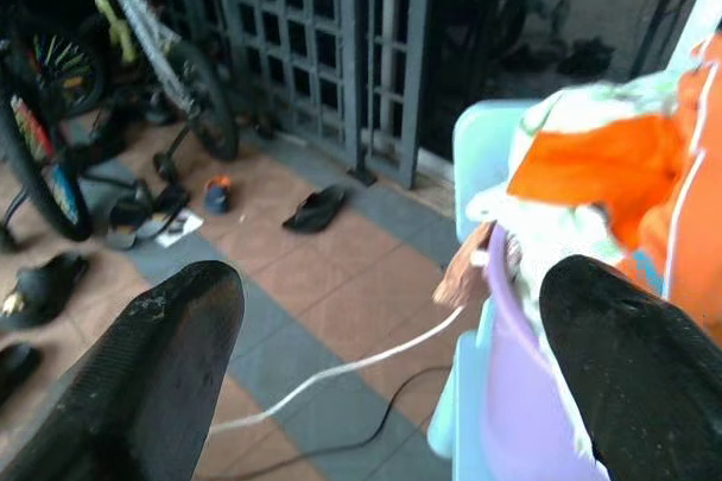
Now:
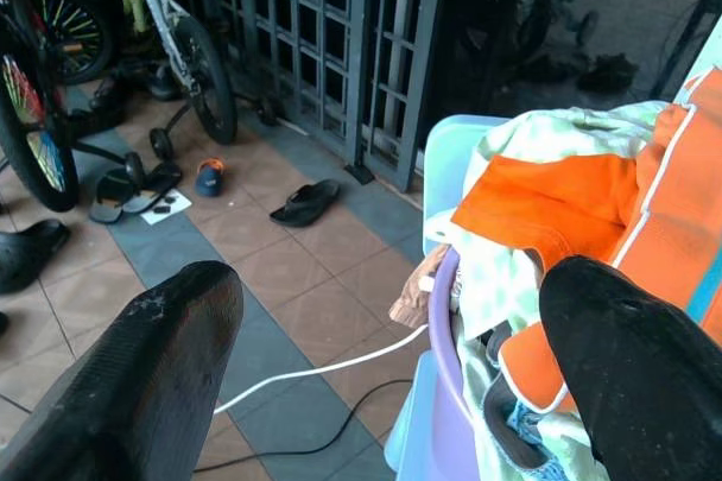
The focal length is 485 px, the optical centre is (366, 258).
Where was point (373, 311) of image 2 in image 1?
[395, 306]
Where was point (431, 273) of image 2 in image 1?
[481, 248]
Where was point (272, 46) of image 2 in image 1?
[262, 63]
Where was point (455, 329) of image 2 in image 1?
[518, 293]
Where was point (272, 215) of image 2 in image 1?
[284, 225]
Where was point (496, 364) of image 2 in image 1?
hidden
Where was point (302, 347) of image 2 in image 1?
[332, 348]
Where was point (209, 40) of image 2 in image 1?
[205, 61]
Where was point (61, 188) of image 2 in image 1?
[75, 219]
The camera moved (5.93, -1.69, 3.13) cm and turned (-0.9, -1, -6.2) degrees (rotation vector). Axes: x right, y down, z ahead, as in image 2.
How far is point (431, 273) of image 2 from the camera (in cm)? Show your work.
Match in image 1: (481, 248)
Lens distortion: small
With the camera's turn undone = (481, 248) rotated by (0.9, 1, 6.2) degrees = (491, 253)
Shift in x = 491 - 431 = 60 px
Pixels from centre = 491 - 366 = 125 px
Depth = (focal length × move right - pixels from centre × move ahead) / shift = (485 × 5.93 - 125 × 3.13) / 60 = (2876.05 - 391.25) / 60 = 2484.8 / 60 = 41.4 cm
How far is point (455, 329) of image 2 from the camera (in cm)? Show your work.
Match in image 1: (518, 293)
Lens distortion: small
With the camera's turn undone = (518, 293) rotated by (0.9, 1, 6.2) degrees = (523, 302)
Shift in x = 523 - 455 = 68 px
Pixels from centre = 523 - 366 = 157 px
Depth = (focal length × move right - pixels from centre × move ahead) / shift = (485 × 5.93 - 157 × 3.13) / 68 = (2876.05 - 491.41) / 68 = 2384.64 / 68 = 35.1 cm
